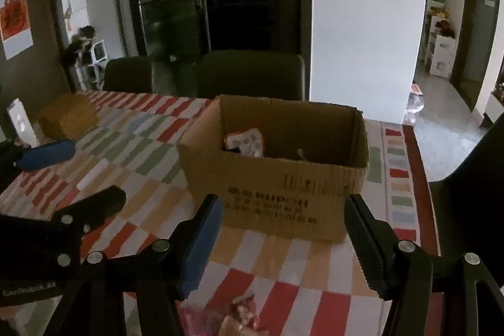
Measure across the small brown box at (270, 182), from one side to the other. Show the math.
Real size ≈ 20.6 cm
Edge pixels: (266, 233), (277, 100)
Apparent size = √((277 − 266)² + (233 − 100)²) = 133 px
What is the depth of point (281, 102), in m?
0.381
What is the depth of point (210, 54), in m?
0.791
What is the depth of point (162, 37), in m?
1.667
